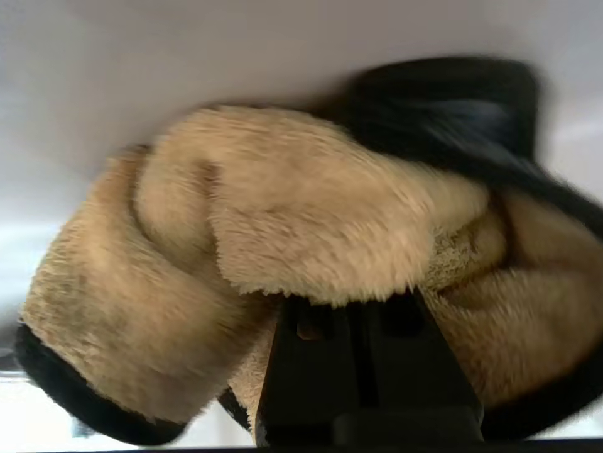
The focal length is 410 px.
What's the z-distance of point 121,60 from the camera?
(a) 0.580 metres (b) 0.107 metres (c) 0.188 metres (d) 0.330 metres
b
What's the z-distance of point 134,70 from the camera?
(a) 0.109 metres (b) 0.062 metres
a
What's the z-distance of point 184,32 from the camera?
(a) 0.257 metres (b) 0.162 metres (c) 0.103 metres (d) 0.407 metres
c
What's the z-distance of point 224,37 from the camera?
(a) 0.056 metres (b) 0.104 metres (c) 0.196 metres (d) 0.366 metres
b
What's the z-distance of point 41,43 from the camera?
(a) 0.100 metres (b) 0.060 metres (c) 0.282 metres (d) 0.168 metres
a
